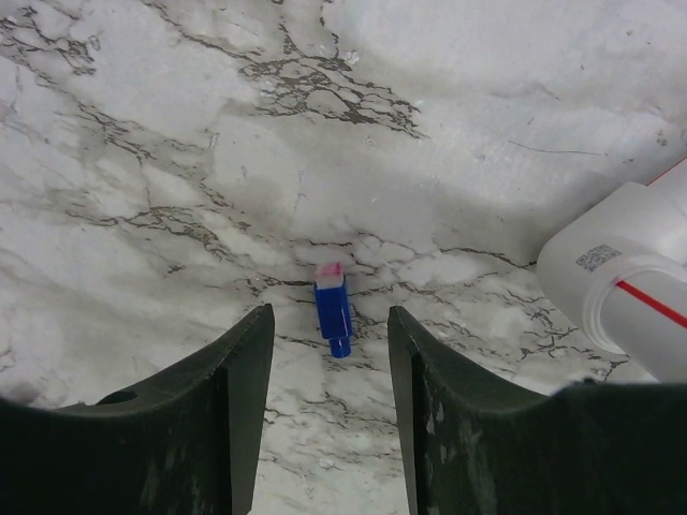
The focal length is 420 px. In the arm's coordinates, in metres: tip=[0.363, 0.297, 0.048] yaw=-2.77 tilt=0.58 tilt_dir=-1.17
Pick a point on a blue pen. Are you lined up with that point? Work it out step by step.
Blue pen: at (330, 279)
Where the gripper would land: (333, 295)
Offset right in the image ~ -0.001 m
Offset up in the image ~ 0.007 m
Image right, in the arm's axes = (cos(yaw), sin(yaw)) = (cos(-2.77), sin(-2.77)) = (-0.932, -0.363)
Image up, in the arm's axes = (-sin(yaw), cos(yaw)) = (0.363, -0.932)
Move = offset right * image right + offset up * image up = -0.001 * (-0.932, -0.363) + 0.007 * (0.363, -0.932) = (0.003, -0.006) m
Target = tip + move = (0.363, 0.297) + (0.003, -0.006) = (0.366, 0.291) m
Length of the move = sqrt(0.003**2 + (-0.006)**2) = 0.007 m
Lined up (within 0.02 m)? 0.007 < 0.02, so yes
